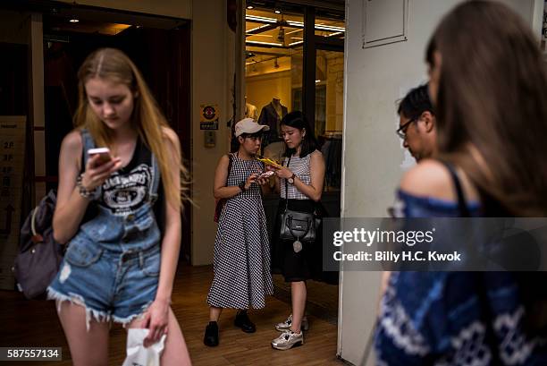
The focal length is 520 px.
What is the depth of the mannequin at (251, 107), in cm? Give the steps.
Edge pixels: (246, 95), (247, 117)
True size ≈ 25.4 cm
Size in the image = √((247 - 246)² + (117 - 95)²) = 22 px
Depth = focal length · true size / size in the image = 520 · 25.4 / 22 = 600.4 cm
